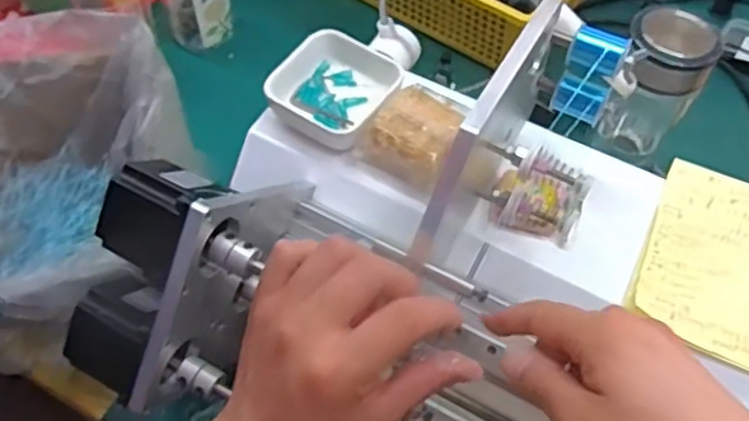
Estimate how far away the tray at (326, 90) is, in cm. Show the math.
Edge pixels: (361, 43), (293, 129)
True span ≈ 8.0 cm
Span in the image = √((361 - 293)² + (129 - 43)²) = 110 px
Focal length ≈ 720 px
Depth = focal length · true span / span in the image = 720 · 8.0 / 110 = 52.4 cm
